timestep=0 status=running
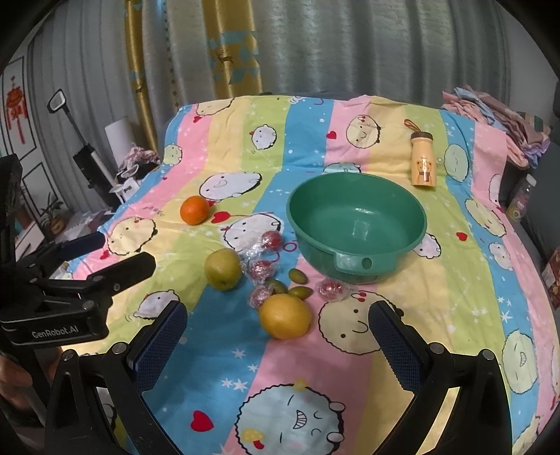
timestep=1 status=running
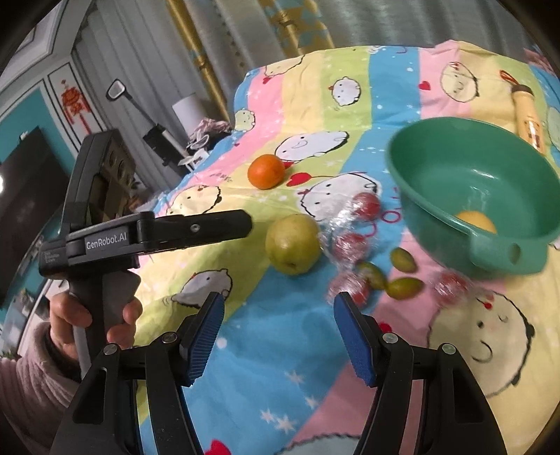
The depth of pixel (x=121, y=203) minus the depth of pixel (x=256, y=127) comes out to -441 mm.
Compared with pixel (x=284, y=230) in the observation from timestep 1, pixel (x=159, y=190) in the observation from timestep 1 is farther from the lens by 1860 mm.
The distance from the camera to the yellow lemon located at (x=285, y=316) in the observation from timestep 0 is 217 mm.
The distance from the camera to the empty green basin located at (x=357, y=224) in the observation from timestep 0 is 371 mm.
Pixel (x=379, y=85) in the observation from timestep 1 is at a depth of 356 mm.
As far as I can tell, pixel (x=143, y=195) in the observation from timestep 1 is 2064 mm from the camera.
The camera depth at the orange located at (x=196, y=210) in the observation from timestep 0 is 411 mm.
